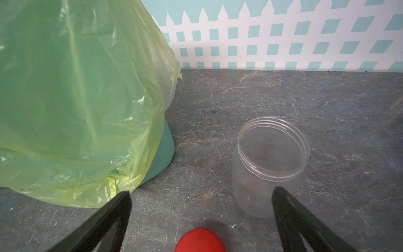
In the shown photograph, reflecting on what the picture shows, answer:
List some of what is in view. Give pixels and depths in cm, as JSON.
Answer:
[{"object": "red lid", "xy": [200, 240], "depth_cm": 17.6}]

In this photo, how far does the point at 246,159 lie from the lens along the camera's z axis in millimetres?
132

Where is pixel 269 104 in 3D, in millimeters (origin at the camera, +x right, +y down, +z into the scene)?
(174, -40, 343)

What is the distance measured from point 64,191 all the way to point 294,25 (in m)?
0.56

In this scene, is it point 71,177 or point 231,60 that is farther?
point 231,60

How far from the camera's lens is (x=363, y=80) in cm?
33.9

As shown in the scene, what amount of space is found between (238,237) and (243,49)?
1.520 feet

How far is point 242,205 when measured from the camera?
8.27 inches

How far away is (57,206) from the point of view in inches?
10.60

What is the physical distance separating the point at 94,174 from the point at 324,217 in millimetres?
302

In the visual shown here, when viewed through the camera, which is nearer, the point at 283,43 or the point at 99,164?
the point at 99,164

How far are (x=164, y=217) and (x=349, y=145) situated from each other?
1.116ft

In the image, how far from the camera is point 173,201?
24.0cm

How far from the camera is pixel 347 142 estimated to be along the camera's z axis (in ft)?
0.83

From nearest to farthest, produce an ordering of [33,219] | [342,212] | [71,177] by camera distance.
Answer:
[71,177], [342,212], [33,219]

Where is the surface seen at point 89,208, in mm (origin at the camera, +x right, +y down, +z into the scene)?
(-198, 147, 256)

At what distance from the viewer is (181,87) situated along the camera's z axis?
1.488 ft

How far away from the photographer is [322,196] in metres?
0.21
